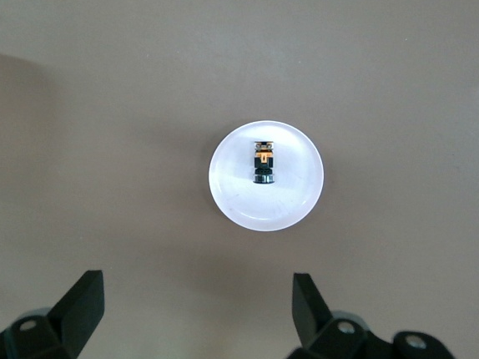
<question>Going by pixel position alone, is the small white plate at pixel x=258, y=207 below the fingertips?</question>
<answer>No.</answer>
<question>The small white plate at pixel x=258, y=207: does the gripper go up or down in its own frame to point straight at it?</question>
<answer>For pointing at the small white plate at pixel x=258, y=207, the required vertical shift in the gripper's frame is down.</answer>
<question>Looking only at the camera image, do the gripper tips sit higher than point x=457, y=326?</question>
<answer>Yes.</answer>
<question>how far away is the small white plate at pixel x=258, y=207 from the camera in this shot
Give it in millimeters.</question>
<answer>Depth: 553 mm.</answer>
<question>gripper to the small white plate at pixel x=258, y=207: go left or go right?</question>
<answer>For the small white plate at pixel x=258, y=207, it's right.</answer>
